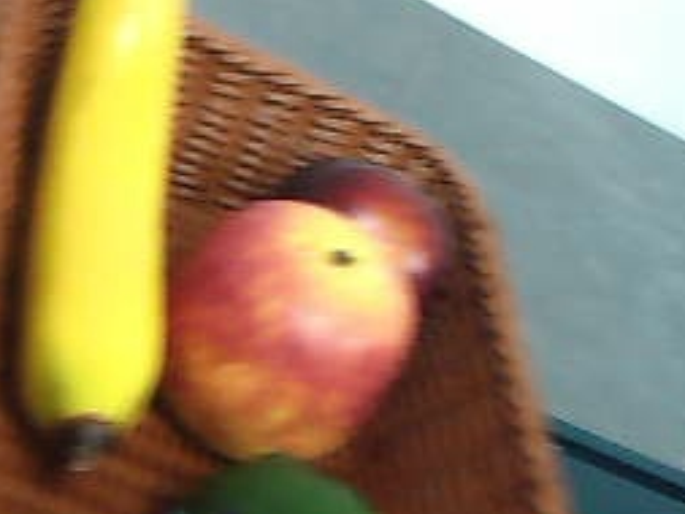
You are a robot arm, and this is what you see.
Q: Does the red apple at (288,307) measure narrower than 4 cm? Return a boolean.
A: false
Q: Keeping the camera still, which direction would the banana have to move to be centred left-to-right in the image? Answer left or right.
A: right
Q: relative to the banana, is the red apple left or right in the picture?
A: right
